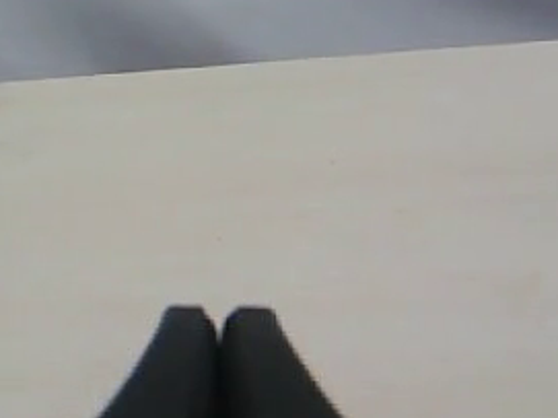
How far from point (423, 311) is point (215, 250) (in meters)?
0.114

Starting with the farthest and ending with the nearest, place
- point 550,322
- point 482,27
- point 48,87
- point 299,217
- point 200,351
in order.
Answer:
point 482,27, point 48,87, point 299,217, point 550,322, point 200,351

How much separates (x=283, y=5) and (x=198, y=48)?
9.5cm

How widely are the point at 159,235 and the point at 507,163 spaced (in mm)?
191

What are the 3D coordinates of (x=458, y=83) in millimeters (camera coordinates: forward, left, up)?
(650, -113, 80)

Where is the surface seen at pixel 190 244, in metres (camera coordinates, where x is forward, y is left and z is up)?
(0.522, 0.046, -0.018)

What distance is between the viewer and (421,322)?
45.2 cm

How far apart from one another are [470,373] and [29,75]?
70.6 cm

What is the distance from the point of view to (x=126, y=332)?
1.524 feet

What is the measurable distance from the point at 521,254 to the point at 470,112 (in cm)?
15.0

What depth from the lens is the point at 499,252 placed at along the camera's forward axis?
491 millimetres

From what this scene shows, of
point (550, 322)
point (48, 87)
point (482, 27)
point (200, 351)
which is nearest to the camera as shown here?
point (200, 351)

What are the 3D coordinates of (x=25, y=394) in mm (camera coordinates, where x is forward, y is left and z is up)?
(435, 108, -79)

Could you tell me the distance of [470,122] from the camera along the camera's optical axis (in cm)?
60.3

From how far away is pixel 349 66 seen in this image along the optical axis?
2.262 ft

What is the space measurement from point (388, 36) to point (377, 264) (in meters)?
0.520

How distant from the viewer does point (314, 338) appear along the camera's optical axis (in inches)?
17.69

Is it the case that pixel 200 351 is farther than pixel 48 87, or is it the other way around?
pixel 48 87

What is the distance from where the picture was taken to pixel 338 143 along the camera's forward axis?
600 mm

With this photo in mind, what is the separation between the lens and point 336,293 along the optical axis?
0.475 metres

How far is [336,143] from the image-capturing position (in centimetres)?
60.0

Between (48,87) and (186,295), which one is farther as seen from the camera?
(48,87)

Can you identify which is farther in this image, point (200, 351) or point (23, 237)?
point (23, 237)
